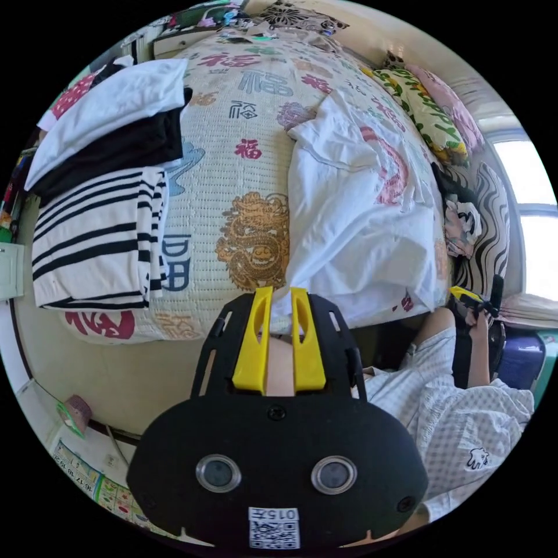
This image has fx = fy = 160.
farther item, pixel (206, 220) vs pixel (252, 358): pixel (206, 220)
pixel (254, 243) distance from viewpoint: 0.230 metres
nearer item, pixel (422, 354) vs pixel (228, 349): pixel (228, 349)
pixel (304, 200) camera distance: 0.243 metres
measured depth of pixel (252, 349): 0.074 metres
